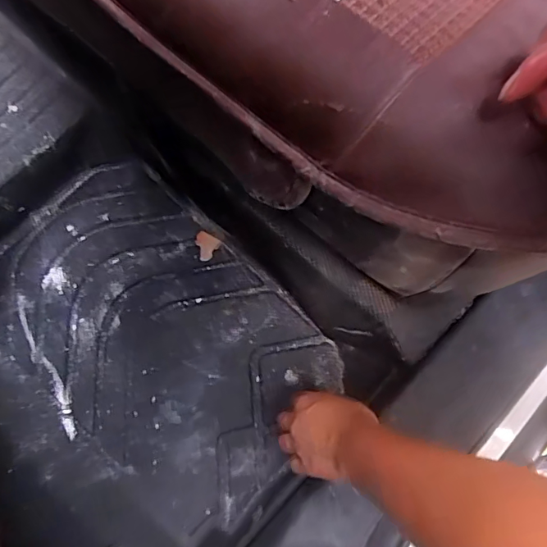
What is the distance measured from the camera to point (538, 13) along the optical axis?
0.305 m

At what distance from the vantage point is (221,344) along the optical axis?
0.627m

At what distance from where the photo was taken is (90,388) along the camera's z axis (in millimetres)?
611

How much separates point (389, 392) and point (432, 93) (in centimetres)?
35.3

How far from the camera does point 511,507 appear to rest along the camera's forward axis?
0.223 meters

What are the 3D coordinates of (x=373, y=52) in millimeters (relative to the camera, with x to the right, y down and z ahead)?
(57, -125, 279)

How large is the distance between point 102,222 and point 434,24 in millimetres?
493

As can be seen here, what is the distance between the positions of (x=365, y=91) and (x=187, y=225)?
0.436 meters

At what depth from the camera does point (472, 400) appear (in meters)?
0.483

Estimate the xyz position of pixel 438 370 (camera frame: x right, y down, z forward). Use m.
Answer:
(0.173, 0.102, 0.504)

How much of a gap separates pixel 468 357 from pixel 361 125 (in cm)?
32.3

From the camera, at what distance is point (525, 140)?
26.5cm

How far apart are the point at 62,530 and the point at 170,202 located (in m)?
0.417

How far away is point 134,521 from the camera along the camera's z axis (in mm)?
554

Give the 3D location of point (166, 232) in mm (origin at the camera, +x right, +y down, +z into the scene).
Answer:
(-146, -56, 672)

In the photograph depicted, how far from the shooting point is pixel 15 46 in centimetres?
64.5

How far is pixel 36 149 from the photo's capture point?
0.613 metres

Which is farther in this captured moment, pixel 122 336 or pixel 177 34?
pixel 122 336

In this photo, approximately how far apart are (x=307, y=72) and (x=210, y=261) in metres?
0.405

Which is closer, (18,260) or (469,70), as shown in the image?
(469,70)

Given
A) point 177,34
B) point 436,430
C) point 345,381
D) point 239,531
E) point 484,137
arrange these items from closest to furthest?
point 484,137 → point 177,34 → point 436,430 → point 239,531 → point 345,381

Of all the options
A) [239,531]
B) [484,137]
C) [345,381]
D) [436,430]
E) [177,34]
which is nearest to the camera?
[484,137]
